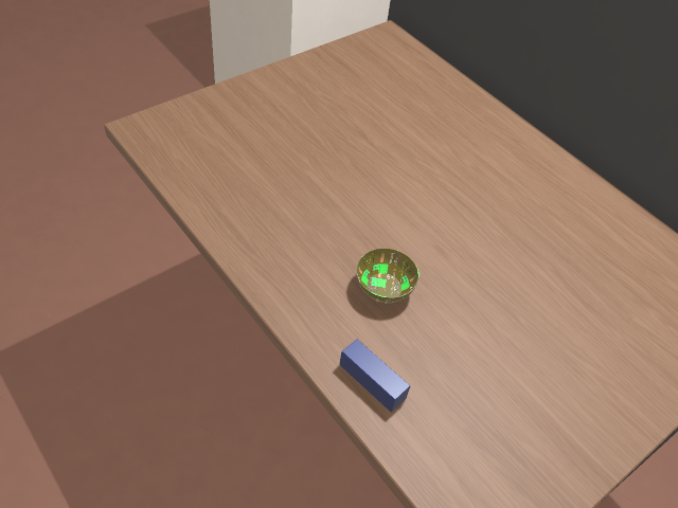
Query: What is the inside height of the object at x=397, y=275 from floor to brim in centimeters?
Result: ~4 centimeters.
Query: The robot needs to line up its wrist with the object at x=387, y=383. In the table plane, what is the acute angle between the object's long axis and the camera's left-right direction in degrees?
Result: ~45 degrees.
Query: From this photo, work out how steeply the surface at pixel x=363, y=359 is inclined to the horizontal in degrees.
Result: ~0 degrees.
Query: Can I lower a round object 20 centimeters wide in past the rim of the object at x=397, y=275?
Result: No.
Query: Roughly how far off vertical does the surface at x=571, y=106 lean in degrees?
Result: ~0 degrees.
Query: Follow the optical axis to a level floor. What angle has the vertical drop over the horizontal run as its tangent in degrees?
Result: ~50 degrees.
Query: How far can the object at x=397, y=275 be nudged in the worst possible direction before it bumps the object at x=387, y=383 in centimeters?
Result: ~8 centimeters.
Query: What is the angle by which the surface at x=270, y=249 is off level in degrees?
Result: ~0 degrees.
